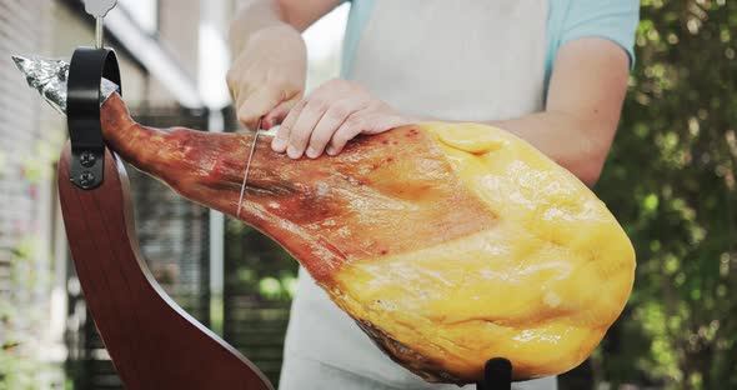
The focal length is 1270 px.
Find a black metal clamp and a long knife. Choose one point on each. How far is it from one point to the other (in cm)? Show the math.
Black metal clamp: pixel (88, 113), depth ≈ 135.2 cm
Long knife: pixel (249, 165), depth ≈ 142.2 cm
Gap in the image plane ≈ 17.4 cm
Depth gap = 142.2 - 135.2 = 7.0 cm
Total distance = √(gap in the image plane² + depth gap²) = √(17.4² + 7.0²) = 18.8 cm
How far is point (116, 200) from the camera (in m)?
1.369
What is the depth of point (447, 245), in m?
1.385
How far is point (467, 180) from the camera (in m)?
1.418
